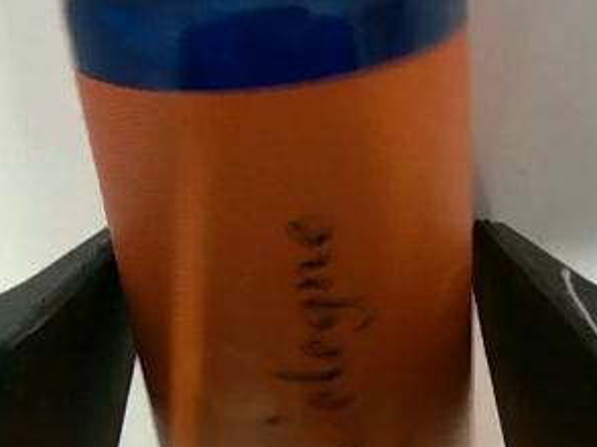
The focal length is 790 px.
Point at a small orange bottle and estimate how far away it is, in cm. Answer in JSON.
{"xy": [281, 334], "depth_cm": 10.2}
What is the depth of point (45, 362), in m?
0.093
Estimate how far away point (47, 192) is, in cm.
17.4
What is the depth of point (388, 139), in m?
0.098
